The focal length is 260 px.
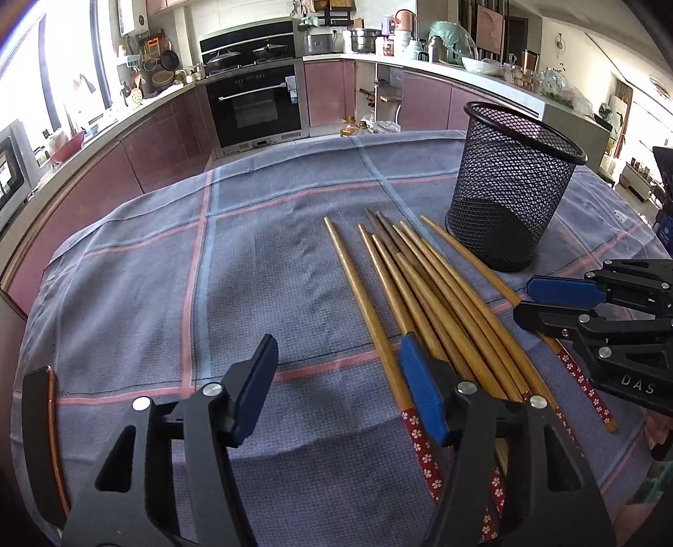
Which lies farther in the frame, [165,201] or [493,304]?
[165,201]

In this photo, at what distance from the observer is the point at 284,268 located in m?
0.17

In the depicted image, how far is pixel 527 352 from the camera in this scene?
0.12m

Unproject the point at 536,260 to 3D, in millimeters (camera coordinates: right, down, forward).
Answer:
(158, -9, 162)

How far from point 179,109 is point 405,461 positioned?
1934 mm

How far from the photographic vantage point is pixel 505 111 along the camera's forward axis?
14.0 centimetres

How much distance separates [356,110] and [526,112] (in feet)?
5.35

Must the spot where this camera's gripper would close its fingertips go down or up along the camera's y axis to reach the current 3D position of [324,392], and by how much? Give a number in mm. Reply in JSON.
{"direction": "down", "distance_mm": 23}

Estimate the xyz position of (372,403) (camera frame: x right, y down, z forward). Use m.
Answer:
(0.016, 0.062, 0.111)

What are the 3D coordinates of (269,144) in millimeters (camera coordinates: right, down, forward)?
(-624, -1152, 2078)

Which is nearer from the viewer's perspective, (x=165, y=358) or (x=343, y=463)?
(x=343, y=463)

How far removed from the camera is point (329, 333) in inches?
5.37

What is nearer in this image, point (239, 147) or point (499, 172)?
point (499, 172)

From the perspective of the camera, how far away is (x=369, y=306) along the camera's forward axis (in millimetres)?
143

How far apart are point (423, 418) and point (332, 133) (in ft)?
8.09

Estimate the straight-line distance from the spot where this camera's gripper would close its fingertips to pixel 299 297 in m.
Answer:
0.04

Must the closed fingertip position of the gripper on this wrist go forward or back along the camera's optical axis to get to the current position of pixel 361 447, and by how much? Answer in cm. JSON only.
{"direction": "back", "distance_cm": 3.4}

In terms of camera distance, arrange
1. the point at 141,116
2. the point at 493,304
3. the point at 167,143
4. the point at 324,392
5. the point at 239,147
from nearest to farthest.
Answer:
1. the point at 324,392
2. the point at 493,304
3. the point at 141,116
4. the point at 167,143
5. the point at 239,147

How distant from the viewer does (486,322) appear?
0.435 ft

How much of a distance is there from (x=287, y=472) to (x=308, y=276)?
0.11 m

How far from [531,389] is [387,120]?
1.73 meters

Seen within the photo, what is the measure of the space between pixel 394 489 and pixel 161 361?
142 millimetres

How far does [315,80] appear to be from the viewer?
1732mm

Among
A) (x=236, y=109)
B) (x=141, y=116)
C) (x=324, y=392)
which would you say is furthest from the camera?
(x=236, y=109)

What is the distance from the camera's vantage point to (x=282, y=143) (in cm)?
209.3

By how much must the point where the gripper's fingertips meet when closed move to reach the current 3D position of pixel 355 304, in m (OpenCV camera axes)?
(0.010, -0.016, 0.018)

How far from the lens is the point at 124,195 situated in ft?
2.13
